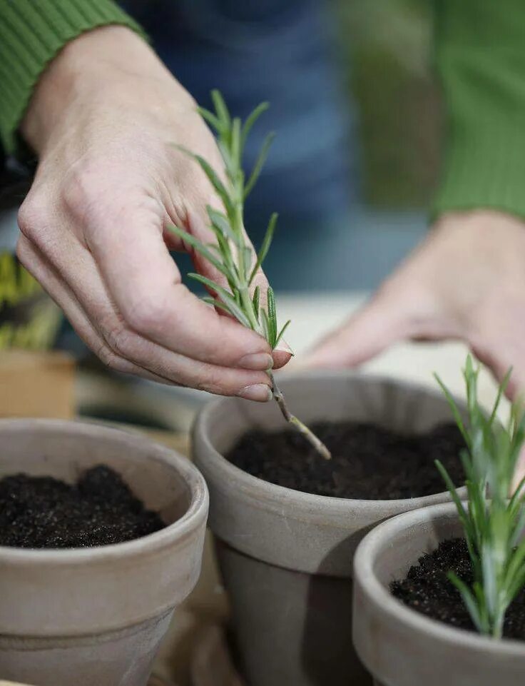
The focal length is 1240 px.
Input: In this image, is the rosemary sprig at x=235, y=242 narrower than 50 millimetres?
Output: yep
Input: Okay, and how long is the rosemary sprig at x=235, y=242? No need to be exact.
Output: around 151 millimetres
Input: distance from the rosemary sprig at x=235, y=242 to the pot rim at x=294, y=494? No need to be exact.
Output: around 103 millimetres
